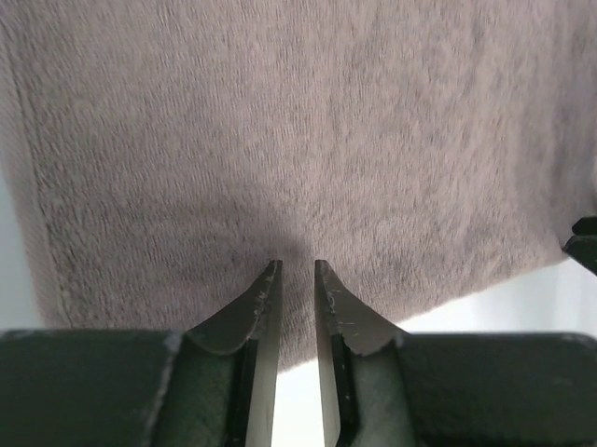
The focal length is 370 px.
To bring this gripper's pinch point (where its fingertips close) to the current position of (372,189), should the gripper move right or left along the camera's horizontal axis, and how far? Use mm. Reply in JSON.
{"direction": "right", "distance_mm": 34}

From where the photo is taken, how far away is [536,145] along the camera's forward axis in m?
0.229

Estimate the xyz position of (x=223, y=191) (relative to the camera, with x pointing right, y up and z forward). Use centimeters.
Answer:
(-3.1, 1.2, 13.6)

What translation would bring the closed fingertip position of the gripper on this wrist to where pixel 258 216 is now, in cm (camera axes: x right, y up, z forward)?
(-1.7, 2.1, -0.4)

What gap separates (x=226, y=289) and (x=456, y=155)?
139mm

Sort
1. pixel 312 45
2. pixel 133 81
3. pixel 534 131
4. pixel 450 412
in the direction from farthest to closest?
1. pixel 534 131
2. pixel 312 45
3. pixel 133 81
4. pixel 450 412

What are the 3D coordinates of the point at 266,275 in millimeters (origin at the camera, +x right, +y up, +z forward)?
(-13, -17, 121)

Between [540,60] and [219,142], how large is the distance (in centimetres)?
20.1

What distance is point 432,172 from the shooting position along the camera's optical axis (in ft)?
0.614

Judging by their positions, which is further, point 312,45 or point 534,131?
point 534,131

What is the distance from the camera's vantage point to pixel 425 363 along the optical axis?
1.21 inches

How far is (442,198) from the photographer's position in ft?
0.638

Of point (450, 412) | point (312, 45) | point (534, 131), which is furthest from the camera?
point (534, 131)

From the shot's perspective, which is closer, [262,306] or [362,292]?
[262,306]

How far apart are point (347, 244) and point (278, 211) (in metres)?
0.040

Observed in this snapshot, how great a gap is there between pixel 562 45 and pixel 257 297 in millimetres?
247

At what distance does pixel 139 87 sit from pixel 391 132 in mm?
109

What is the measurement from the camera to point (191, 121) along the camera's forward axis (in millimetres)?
125

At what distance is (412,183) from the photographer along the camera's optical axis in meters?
0.182

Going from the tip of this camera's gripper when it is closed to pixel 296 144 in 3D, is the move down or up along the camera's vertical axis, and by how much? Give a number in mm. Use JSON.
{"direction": "up", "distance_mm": 50}

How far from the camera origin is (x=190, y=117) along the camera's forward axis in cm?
12.5

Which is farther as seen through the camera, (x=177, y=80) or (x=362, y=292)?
(x=362, y=292)

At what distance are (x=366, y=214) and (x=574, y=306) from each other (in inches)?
11.47

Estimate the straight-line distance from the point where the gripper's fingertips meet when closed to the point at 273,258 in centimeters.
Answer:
1.2

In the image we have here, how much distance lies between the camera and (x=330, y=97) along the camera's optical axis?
0.150m

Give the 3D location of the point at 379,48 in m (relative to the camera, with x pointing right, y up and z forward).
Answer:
(0.032, 0.076, 0.155)

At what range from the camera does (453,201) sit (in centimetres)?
19.9
